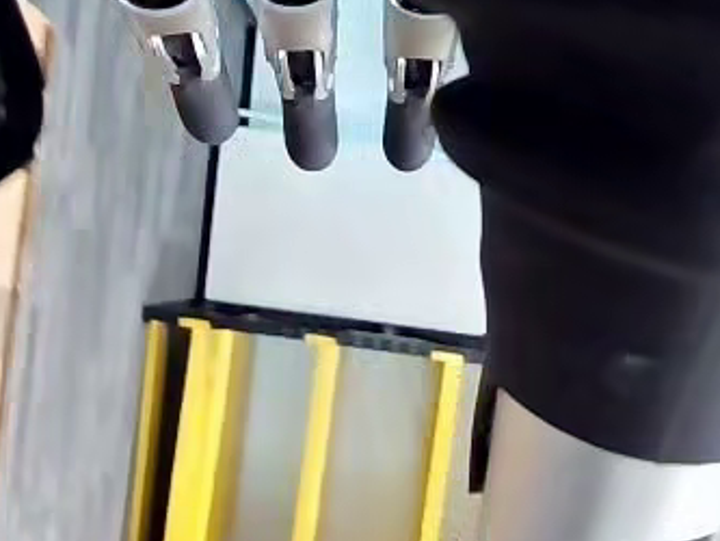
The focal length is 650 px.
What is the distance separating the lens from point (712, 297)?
2.40 inches

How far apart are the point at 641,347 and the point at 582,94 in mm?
29

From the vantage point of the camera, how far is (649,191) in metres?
0.063

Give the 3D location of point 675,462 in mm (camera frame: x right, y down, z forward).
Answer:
(39, 23, 77)

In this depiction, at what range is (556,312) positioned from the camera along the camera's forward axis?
0.074 m

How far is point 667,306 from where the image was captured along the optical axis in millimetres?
65

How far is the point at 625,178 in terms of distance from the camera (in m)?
0.065

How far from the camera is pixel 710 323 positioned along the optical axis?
0.208 feet

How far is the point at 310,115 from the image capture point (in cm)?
18.5

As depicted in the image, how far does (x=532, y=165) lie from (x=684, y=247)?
19 mm

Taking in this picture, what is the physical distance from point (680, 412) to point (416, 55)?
0.316 feet

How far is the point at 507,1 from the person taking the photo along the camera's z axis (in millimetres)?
67

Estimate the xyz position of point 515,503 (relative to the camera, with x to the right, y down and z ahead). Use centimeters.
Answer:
(2.4, 3.6, 10.0)

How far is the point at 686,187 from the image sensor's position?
0.198 feet

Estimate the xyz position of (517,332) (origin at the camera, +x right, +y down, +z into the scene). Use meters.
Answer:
(0.020, 0.008, 0.081)
